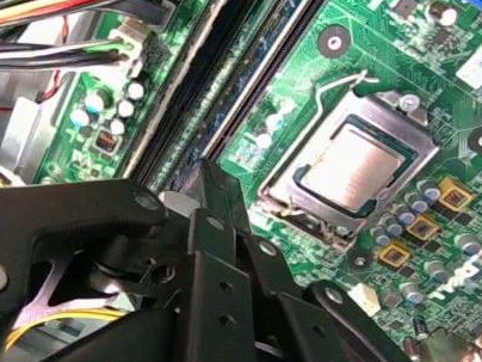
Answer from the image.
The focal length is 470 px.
Side to side, the width of the CPU socket at pixel (x=341, y=172) is about 6.6 cm.
The distance between the lens and the CPU socket at pixel (x=341, y=172) is 19.9 cm.
